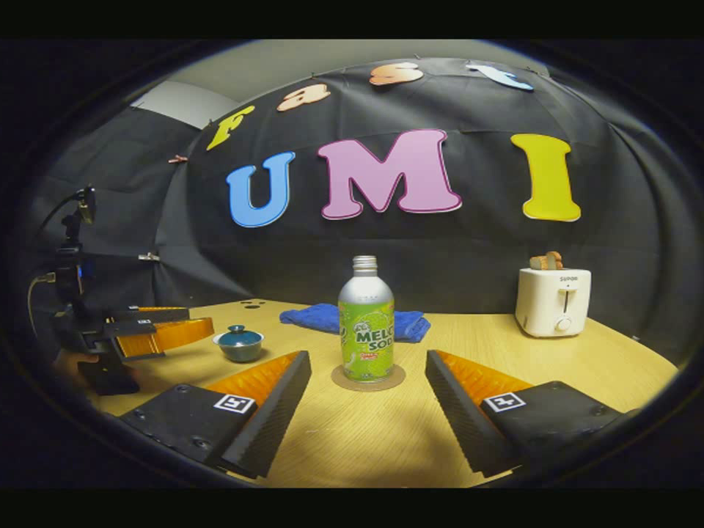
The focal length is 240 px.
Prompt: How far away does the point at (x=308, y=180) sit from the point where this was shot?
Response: Approximately 612 millimetres.

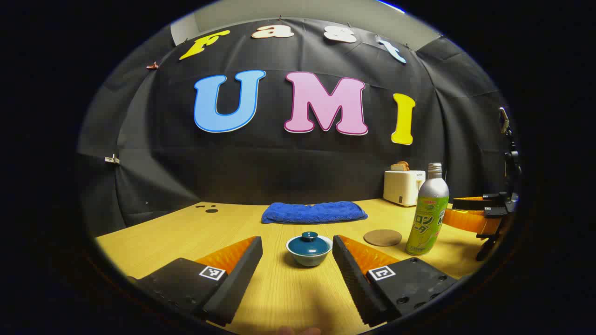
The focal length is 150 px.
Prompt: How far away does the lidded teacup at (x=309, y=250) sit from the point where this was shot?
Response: Approximately 201 millimetres.

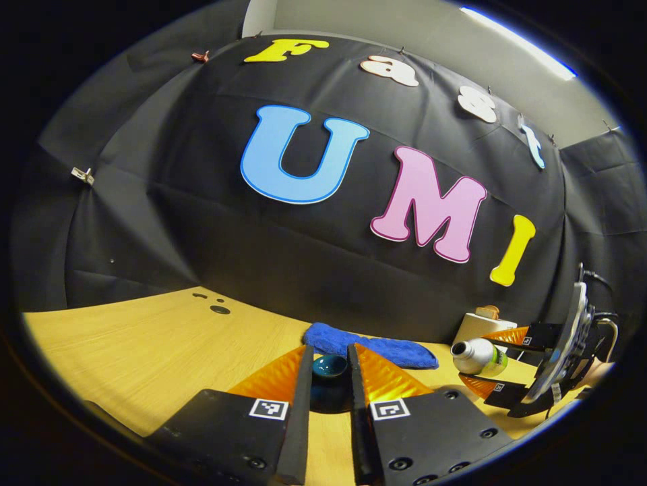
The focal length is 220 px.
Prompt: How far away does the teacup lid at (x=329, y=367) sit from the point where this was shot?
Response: Approximately 110 millimetres.

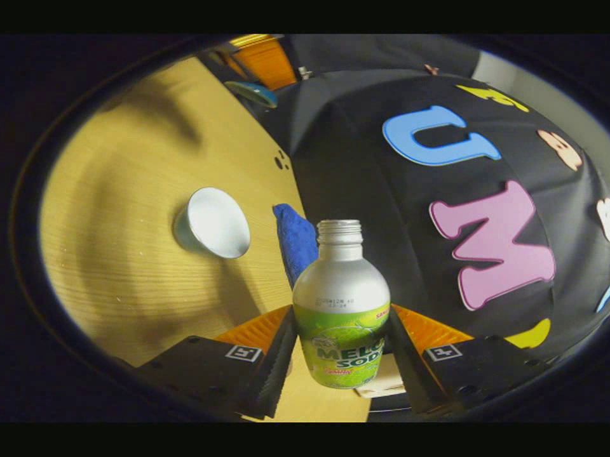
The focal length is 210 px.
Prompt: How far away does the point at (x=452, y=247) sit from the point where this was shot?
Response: Approximately 356 millimetres.

